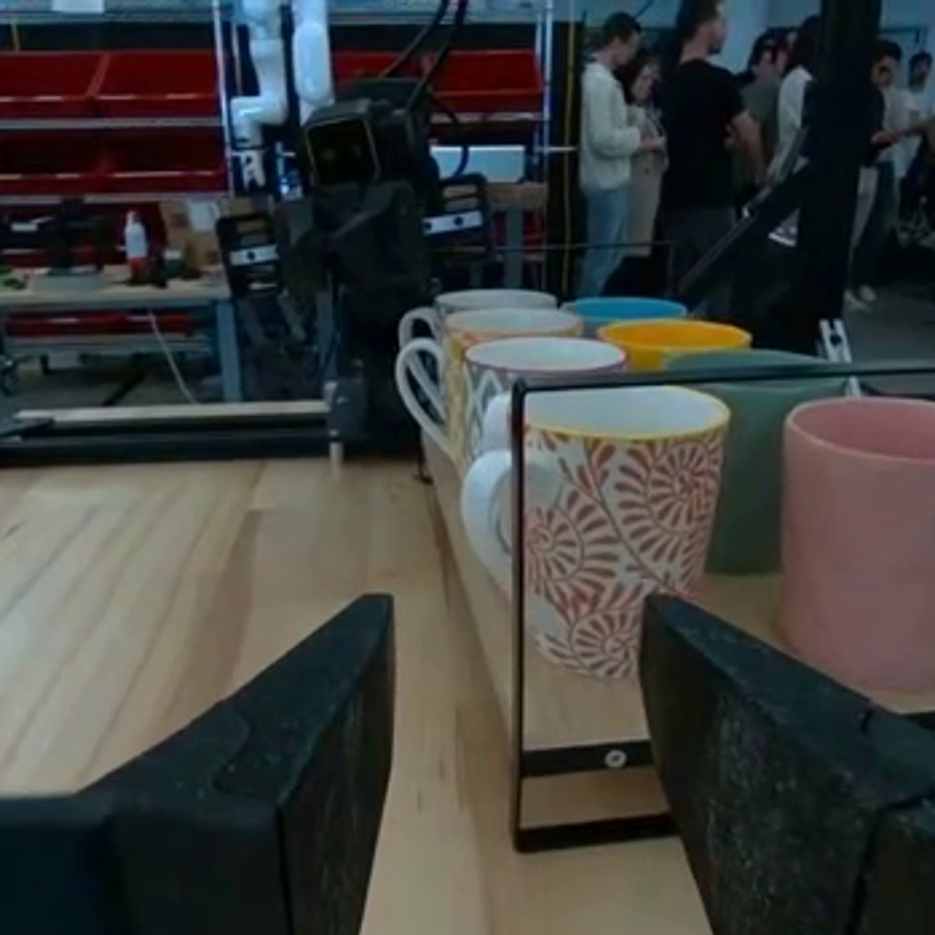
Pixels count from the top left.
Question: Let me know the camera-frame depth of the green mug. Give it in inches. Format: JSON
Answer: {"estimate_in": 16}

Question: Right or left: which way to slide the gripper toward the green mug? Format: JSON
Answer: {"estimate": "right"}

